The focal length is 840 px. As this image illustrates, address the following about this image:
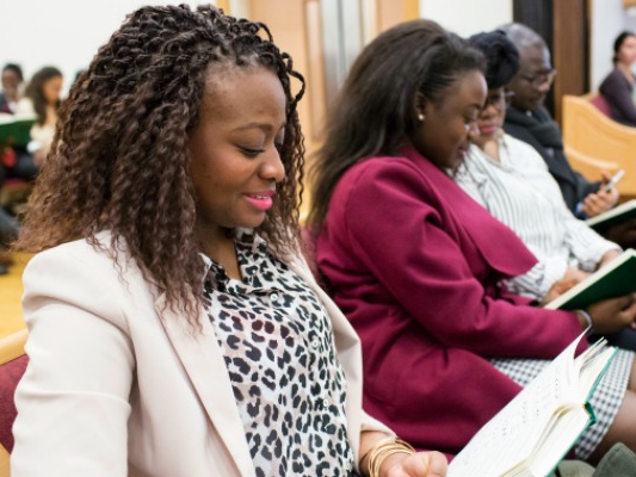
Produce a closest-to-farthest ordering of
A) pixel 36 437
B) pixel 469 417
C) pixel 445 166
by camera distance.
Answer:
pixel 36 437 < pixel 469 417 < pixel 445 166

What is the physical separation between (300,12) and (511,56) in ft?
7.23

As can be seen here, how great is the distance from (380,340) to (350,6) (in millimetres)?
3170

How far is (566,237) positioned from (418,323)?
857mm

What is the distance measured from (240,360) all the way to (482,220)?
96 cm

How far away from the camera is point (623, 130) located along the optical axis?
572cm

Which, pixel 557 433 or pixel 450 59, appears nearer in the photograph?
pixel 557 433

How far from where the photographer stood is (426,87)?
1.88m

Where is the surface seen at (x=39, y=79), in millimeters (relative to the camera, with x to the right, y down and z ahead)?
(-2135, -1224, 6535)

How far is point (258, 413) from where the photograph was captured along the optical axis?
1.09m

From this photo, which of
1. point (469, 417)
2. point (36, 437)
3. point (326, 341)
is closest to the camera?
point (36, 437)

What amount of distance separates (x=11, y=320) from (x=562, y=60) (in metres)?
4.14

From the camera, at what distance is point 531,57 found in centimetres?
285

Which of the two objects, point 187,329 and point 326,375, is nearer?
point 187,329

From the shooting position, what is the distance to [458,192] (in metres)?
1.92

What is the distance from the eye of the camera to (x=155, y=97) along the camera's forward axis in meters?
1.04

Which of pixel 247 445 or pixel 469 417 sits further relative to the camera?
pixel 469 417

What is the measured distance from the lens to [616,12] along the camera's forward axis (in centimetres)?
784

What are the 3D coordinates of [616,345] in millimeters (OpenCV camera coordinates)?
(761, 273, 2119)

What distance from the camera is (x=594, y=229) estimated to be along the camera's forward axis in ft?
8.77

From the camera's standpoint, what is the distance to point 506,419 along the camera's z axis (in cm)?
120

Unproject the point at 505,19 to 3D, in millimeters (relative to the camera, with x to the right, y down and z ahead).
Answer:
(1243, -1453, 5534)

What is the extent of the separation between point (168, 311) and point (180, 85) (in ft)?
0.92
